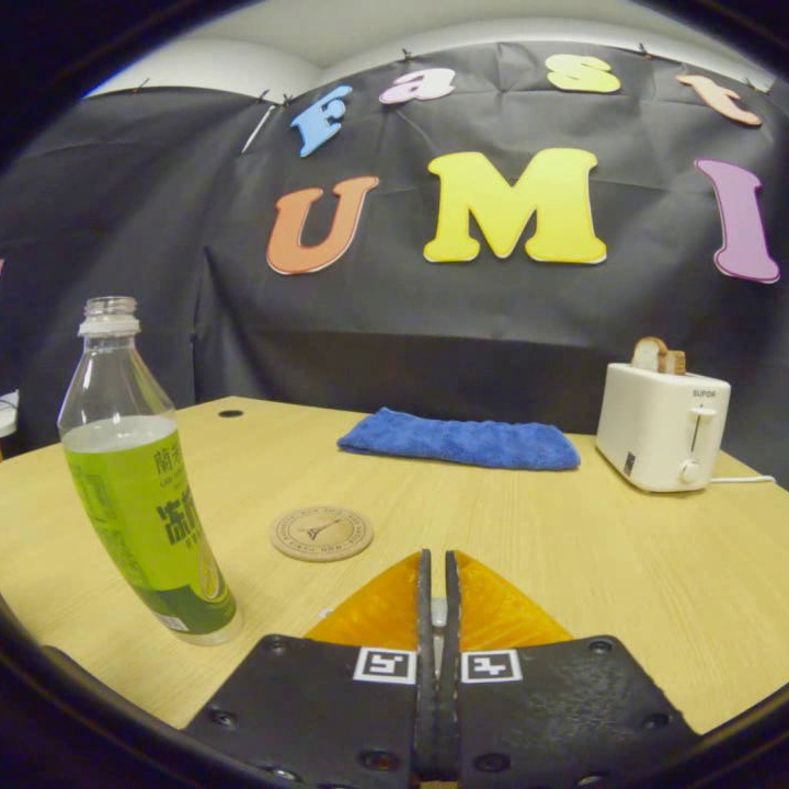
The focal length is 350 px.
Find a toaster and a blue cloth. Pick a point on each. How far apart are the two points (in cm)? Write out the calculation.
Toaster: at (662, 425), depth ≈ 36.1 cm
Blue cloth: at (457, 441), depth ≈ 52.4 cm
Difference in the image plane ≈ 24.4 cm
Depth difference = 52.4 - 36.1 = 16.3 cm
Distance = sqrt(difference in the image plane^2 + depth difference^2) = sqrt(24.4^2 + 16.3^2) = 29.3 cm
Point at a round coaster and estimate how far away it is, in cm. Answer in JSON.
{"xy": [321, 534], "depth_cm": 26.5}
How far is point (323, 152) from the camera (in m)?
0.73
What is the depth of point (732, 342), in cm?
47.4
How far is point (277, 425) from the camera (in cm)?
60.1
